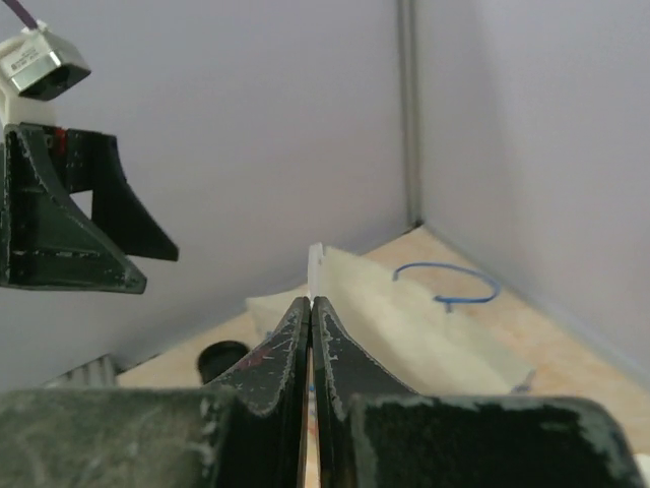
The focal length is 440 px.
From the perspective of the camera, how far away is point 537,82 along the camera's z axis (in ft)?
2.05

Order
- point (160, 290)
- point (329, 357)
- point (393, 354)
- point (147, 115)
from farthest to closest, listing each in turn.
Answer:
1. point (160, 290)
2. point (147, 115)
3. point (393, 354)
4. point (329, 357)

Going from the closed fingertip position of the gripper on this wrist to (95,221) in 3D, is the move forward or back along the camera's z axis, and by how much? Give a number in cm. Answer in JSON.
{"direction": "forward", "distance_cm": 22.2}

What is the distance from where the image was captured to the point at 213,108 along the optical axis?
2.354 feet

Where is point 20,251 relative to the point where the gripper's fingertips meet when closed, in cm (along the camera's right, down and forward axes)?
(-18.7, -1.7, 12.4)

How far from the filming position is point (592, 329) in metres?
0.71

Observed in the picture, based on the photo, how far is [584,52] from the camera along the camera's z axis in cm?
54.9

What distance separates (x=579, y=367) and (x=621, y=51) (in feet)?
1.49

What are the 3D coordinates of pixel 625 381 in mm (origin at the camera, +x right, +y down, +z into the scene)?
(451, 207, 652)

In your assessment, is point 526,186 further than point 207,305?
No

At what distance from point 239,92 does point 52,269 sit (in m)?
0.52

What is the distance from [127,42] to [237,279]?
1.554 ft

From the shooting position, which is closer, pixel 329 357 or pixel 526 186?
pixel 329 357

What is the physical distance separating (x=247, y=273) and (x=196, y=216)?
179 millimetres

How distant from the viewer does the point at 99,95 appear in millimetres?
631

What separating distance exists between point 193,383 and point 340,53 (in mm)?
636

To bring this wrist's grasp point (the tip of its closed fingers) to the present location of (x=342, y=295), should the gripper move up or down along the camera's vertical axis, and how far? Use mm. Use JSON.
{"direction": "down", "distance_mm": 48}

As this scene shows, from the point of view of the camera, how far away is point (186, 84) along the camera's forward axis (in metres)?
0.68

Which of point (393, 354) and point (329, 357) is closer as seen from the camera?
point (329, 357)

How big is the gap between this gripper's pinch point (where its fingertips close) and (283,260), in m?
0.80

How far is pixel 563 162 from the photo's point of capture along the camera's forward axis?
64.1 centimetres

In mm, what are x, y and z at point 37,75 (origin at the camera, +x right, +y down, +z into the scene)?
(-183, -107, 276)

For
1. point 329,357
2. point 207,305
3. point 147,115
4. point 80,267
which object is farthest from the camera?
point 207,305

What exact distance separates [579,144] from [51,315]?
88.4 cm

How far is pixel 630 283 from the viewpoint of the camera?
2.041 feet

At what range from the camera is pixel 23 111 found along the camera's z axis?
0.28 metres

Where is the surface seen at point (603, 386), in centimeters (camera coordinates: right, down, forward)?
(41.8, 21.4, 65.1)
